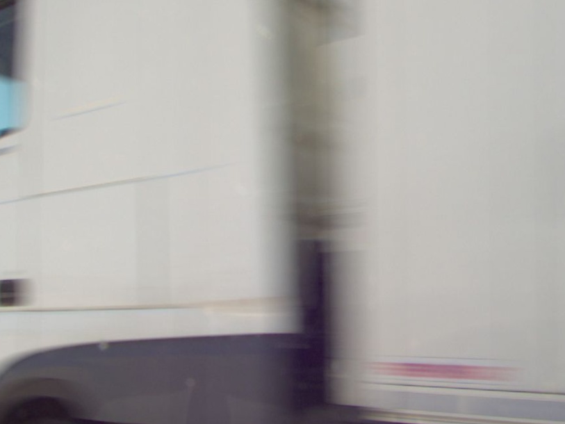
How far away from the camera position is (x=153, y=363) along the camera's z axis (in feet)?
8.61

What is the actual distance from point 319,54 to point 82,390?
1.63 meters

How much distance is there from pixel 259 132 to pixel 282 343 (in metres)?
0.72

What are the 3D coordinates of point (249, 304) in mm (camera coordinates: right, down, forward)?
(-119, 317, 2417)

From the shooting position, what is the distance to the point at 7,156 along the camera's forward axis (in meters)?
3.30

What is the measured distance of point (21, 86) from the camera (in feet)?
9.69

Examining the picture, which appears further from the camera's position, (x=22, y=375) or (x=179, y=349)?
(x=22, y=375)

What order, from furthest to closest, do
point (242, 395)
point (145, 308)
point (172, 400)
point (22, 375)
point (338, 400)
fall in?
point (22, 375), point (145, 308), point (172, 400), point (242, 395), point (338, 400)

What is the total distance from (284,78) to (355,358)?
966mm

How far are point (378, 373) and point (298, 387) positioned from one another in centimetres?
31

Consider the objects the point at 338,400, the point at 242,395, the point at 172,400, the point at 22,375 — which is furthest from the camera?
the point at 22,375

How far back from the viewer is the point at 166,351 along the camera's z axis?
260cm

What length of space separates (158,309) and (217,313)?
29 cm

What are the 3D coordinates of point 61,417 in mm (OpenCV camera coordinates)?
(-953, 847, 2899)

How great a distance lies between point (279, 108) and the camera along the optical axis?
8.02ft

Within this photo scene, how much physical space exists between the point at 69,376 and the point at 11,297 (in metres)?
0.47

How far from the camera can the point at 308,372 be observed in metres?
2.22

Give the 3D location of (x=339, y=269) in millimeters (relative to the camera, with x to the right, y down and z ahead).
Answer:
(189, 182, 2245)

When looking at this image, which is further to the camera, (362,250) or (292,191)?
(292,191)

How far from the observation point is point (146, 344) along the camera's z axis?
8.74 ft

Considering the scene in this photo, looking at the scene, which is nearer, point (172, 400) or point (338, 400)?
point (338, 400)

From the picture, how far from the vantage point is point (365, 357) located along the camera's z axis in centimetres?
208

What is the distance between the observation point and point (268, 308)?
2366 millimetres
